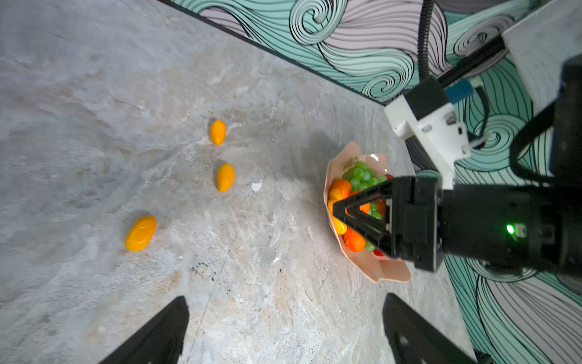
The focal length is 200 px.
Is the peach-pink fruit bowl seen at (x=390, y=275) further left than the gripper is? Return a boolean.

false

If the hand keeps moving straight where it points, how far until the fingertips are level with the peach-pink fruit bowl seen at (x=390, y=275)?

187 mm

